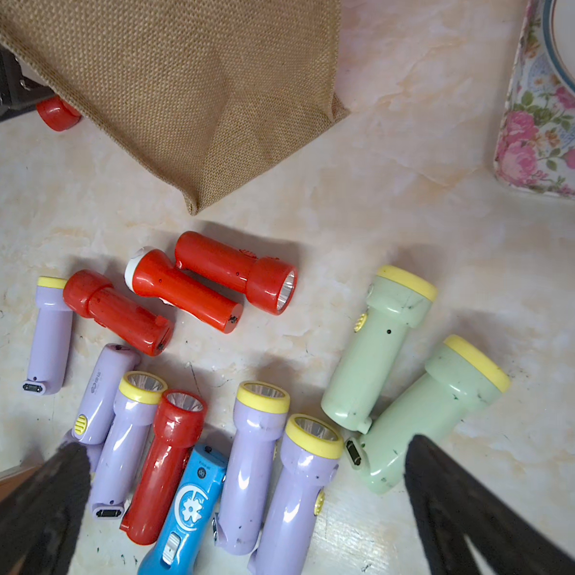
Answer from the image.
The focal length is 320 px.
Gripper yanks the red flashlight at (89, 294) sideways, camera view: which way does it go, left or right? Right.
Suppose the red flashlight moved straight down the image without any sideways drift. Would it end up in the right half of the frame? No.
